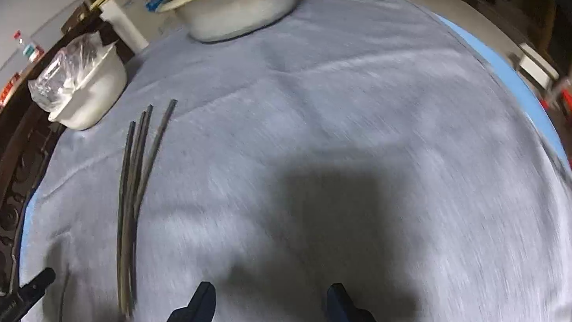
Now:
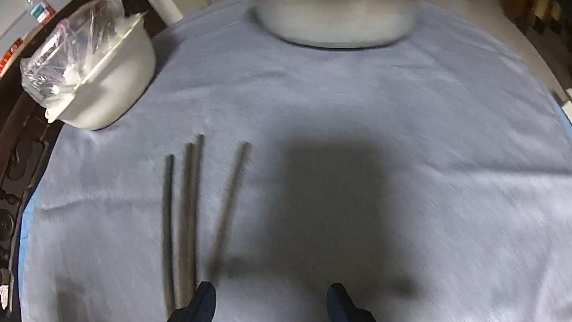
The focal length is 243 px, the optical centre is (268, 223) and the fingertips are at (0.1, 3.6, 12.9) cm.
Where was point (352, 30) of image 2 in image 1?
[241, 20]
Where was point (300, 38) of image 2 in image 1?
[211, 37]
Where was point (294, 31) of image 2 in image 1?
[206, 33]
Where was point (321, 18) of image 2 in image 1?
[220, 19]
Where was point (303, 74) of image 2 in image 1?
[213, 57]
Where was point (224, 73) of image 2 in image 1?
[168, 70]
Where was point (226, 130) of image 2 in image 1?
[165, 98]
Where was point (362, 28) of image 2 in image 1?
[246, 16]
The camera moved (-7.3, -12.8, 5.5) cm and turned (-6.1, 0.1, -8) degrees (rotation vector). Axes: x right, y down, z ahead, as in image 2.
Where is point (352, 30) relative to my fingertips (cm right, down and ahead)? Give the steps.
Match in image 1: (241, 20)
Lens distortion: too large to triangulate
Depth by eye ≈ 15.8 cm
Right of the camera ≈ 7.6 cm
Down from the camera ≈ -17.4 cm
From the fingertips = (right, down, depth) - fingertips = (7.6, -17.4, 15.8) - (0.1, 3.6, 12.9) = (7.5, -21.0, 2.9) cm
Would closing now pinch that exact spot? no
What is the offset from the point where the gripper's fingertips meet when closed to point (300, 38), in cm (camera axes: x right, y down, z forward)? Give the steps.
Match in image 1: (211, 37)
Lens distortion: too large to triangulate
Depth by eye ≈ 19.2 cm
Right of the camera ≈ 3.2 cm
Down from the camera ≈ -18.7 cm
From the fingertips = (right, down, depth) - fingertips = (3.2, -18.7, 19.2) - (0.1, 3.6, 12.9) = (3.1, -22.3, 6.3) cm
Would closing now pinch that exact spot? no
